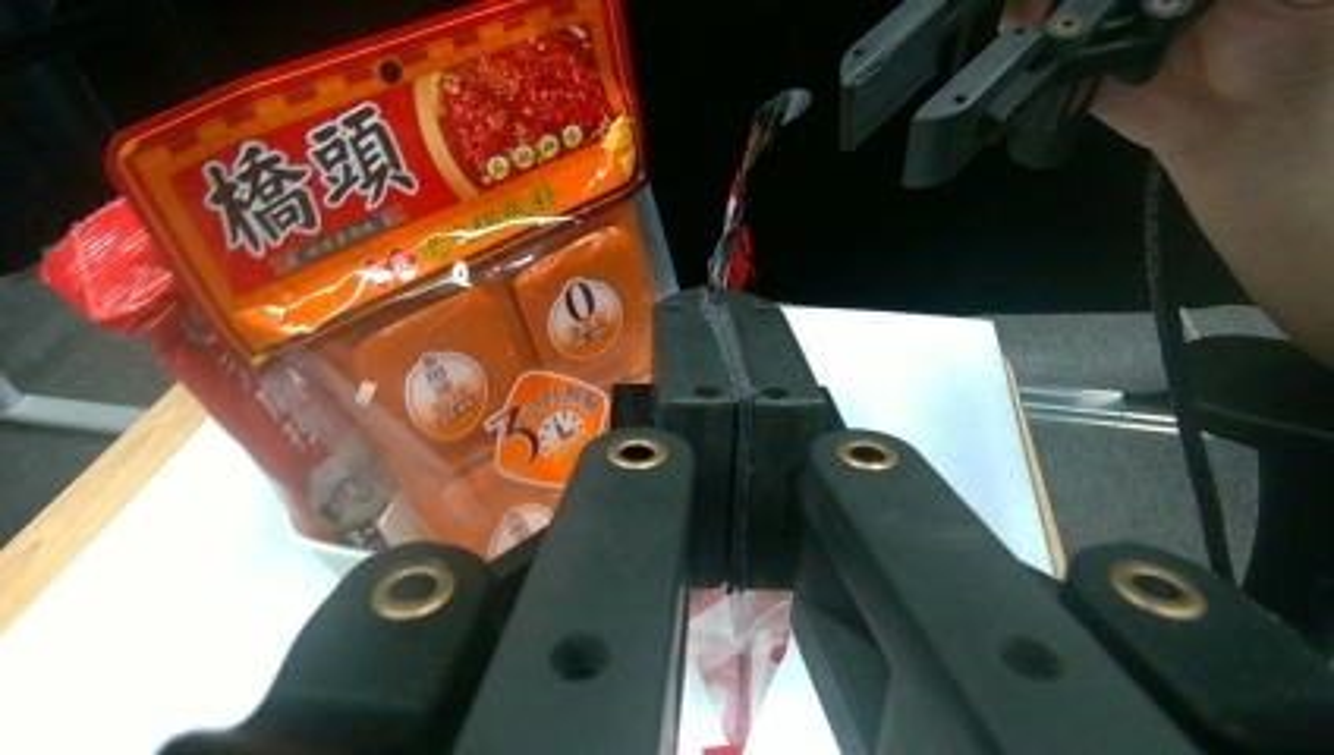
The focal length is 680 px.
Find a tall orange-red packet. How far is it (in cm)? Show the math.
Location: (341, 177)
Endpoints: (170, 253), (625, 53)
Apparent size = sqrt((625 - 170)^2 + (253 - 53)^2) = 497 px
Real size: about 18.0 cm
Distance = focal length * real size / apparent size = 680 * 18.0 / 497 = 24.6 cm
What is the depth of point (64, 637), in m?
0.335
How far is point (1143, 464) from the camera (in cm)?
120.6
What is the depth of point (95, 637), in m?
0.334
